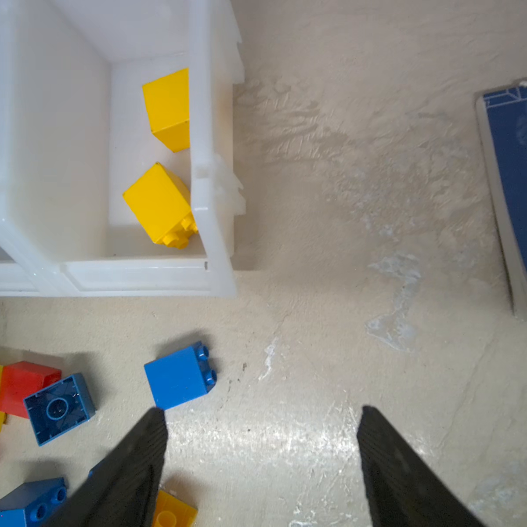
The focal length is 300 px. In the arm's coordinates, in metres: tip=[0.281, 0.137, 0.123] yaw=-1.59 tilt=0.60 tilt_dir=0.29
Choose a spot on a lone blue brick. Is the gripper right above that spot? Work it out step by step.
Lone blue brick: pixel (181, 377)
Spot straight below the gripper: (292, 355)
Offset right in the image: about -0.074 m
Offset up in the image: about -0.012 m
Image right, in the arm's axes = (cos(yaw), sin(yaw)) = (cos(-1.59), sin(-1.59)) = (-0.019, -1.000)
Image up, in the arm's axes = (-sin(yaw), cos(yaw)) = (1.000, -0.019)
Move = offset right * image right + offset up * image up = -0.074 * (-0.019, -1.000) + (-0.012) * (1.000, -0.019) = (-0.011, 0.074) m
New position = tip + move = (0.281, 0.137) + (-0.011, 0.074) = (0.270, 0.211) m
Distance to move = sqrt((-0.011)^2 + 0.074^2) = 0.075 m
Lined up (within 0.02 m)? 0.075 >= 0.02, so no
